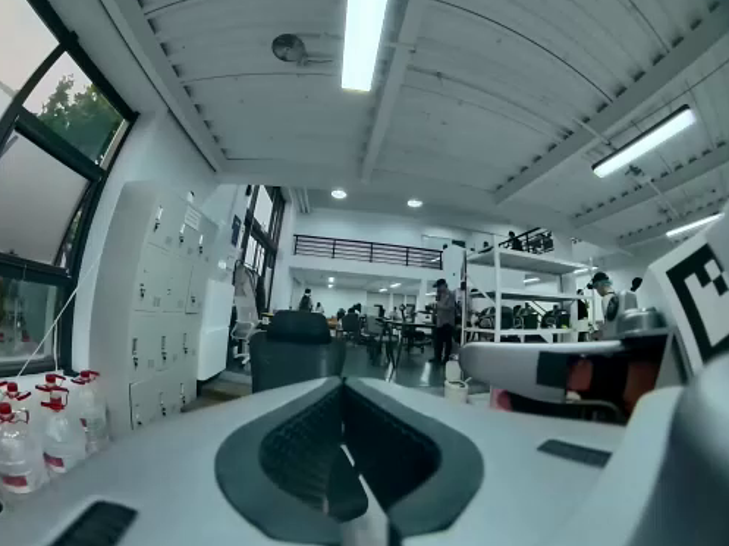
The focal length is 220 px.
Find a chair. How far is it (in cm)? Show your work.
Position in the image: (297, 350)
Edge pixels: (250, 354), (335, 338)
Span in pixels = √((335 - 250)² + (354 - 338)²) = 86 px
Actual span ≈ 46.0 cm
Distance from the camera = focal length × actual span / span in pixels = 220 × 46.0 / 86 = 117.7 cm
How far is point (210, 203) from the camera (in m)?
2.500
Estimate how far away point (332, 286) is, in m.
5.525
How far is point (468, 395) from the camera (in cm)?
214.9
